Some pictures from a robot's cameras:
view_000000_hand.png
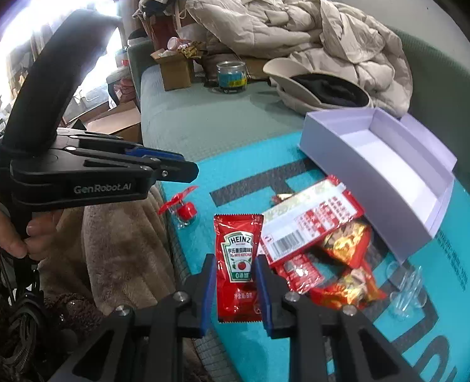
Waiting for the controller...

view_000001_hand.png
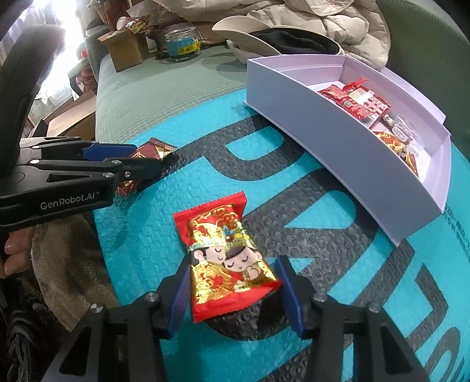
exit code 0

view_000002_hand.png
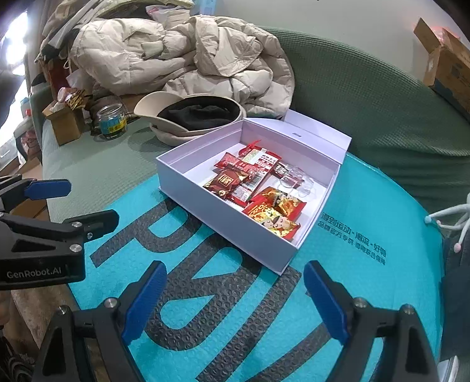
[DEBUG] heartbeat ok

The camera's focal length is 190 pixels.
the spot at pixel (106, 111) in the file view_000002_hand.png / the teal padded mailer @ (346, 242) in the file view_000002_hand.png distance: 621 mm
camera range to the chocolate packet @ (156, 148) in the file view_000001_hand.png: 166 mm
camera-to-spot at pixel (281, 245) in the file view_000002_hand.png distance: 183 mm
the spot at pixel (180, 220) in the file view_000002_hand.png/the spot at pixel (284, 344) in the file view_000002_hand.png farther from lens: The spot at pixel (180, 220) in the file view_000002_hand.png
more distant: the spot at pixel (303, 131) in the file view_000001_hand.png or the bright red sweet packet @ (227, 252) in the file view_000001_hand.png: The spot at pixel (303, 131) in the file view_000001_hand.png
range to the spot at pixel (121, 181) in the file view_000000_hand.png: 89 mm
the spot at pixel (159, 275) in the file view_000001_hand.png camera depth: 117 mm
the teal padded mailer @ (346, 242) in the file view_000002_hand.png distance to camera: 253 mm
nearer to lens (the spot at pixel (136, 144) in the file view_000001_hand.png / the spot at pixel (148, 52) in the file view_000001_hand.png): The spot at pixel (136, 144) in the file view_000001_hand.png
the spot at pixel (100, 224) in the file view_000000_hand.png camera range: 168 mm
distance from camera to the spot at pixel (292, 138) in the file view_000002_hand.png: 354 mm
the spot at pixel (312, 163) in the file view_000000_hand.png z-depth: 260 mm
